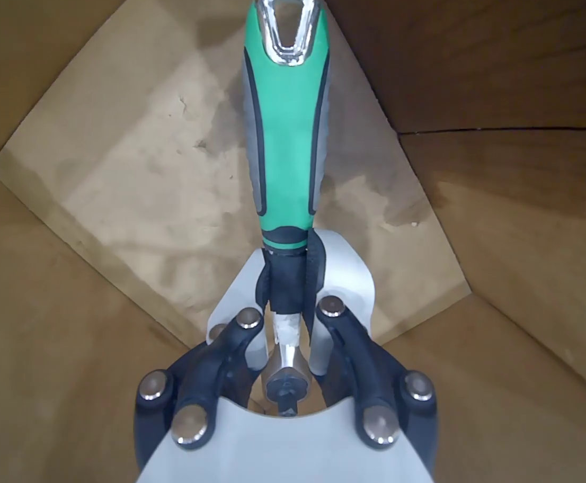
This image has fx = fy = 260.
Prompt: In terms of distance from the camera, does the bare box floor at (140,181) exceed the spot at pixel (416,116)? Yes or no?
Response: yes

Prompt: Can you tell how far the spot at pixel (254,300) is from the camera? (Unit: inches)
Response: 3.8

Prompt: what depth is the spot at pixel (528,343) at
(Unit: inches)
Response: 5.9

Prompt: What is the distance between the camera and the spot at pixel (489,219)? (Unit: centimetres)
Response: 11.9

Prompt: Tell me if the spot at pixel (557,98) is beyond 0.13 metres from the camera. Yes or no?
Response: no

